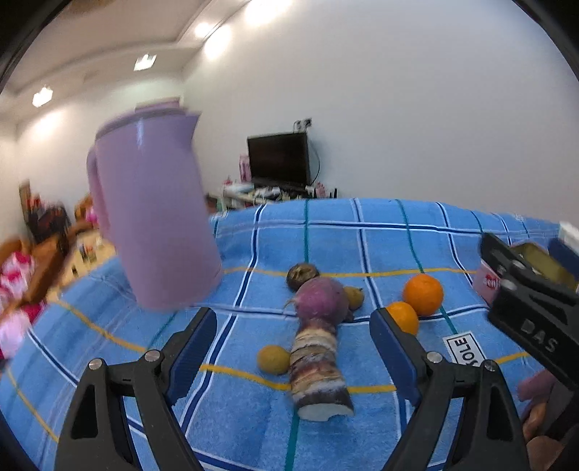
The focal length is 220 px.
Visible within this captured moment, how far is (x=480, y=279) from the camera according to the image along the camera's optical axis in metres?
0.206

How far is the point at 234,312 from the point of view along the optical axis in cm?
22.3

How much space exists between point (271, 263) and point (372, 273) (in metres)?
0.135

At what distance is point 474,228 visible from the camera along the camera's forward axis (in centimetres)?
28.3

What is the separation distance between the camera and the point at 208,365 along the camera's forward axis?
0.160m

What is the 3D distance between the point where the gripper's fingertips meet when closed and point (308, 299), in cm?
5.2

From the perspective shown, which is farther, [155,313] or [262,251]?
[262,251]

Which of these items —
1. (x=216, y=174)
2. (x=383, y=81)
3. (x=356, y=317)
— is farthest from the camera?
(x=216, y=174)

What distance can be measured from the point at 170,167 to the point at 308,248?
19.9cm

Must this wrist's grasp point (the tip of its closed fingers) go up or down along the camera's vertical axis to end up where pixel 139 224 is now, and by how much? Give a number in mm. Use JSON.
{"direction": "up", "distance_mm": 60}

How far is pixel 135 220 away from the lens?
0.600 feet

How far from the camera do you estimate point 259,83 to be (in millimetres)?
1792

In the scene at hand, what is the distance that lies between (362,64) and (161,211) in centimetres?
160.1

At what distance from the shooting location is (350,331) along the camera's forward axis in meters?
0.193

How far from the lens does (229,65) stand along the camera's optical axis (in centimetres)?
198.6

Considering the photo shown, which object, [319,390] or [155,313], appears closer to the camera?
[319,390]

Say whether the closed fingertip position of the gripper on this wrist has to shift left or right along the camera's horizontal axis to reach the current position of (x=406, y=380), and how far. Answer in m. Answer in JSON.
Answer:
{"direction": "right", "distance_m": 0.043}

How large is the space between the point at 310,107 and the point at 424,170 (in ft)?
3.332

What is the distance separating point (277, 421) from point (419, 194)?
55.97 inches

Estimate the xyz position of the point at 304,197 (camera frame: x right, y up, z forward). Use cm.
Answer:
(9.6, 38.9, 164.2)

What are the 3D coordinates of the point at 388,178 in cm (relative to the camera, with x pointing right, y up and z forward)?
(63.7, 46.7, 131.8)

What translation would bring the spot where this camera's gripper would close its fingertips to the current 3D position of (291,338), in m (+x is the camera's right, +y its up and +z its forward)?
(0.001, -0.045, 0.058)

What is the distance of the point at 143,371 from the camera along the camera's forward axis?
0.056 metres

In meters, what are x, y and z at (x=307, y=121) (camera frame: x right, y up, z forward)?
(0.130, 1.037, 1.587)

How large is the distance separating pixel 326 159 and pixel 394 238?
4.931ft

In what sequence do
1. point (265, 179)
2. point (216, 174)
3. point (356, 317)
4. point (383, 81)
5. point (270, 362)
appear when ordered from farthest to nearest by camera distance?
1. point (216, 174)
2. point (265, 179)
3. point (383, 81)
4. point (356, 317)
5. point (270, 362)

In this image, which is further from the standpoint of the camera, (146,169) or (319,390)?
(146,169)
